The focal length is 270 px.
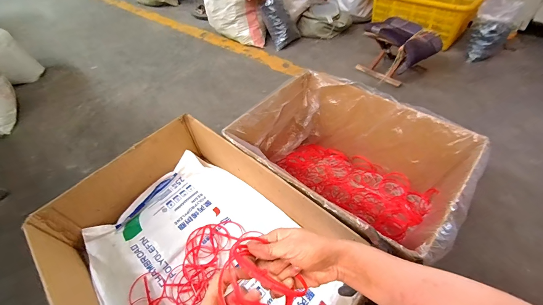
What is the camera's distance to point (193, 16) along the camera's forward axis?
2.107 metres

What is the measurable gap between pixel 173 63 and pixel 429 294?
1.728 metres

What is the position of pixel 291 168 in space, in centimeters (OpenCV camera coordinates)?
(7.7, 6.1, 103.6)

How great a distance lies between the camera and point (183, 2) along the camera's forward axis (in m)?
2.314

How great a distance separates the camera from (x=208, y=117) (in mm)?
1329

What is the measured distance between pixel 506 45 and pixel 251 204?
1761 mm

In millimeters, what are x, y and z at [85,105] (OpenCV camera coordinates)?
(-945, -237, 1391)

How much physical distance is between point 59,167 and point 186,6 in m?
1.690

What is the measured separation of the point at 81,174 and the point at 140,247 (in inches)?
22.60

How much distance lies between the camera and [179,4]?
2278mm

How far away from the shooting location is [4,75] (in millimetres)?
1425

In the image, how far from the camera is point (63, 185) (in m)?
1.068

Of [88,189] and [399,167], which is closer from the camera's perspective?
[88,189]

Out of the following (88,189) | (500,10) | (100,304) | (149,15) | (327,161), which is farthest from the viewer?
(149,15)

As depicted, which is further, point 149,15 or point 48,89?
point 149,15

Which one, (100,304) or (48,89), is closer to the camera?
(100,304)

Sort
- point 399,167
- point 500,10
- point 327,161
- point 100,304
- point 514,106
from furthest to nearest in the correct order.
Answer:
point 500,10
point 514,106
point 327,161
point 399,167
point 100,304

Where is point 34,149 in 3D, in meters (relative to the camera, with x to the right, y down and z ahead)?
(-1.041, -0.013, 1.202)

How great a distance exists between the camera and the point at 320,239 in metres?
0.329

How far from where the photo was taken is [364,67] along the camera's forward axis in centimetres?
152.7

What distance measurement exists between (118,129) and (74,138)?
0.626 ft

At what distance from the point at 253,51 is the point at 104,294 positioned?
145.5 cm

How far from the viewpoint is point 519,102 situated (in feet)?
4.133
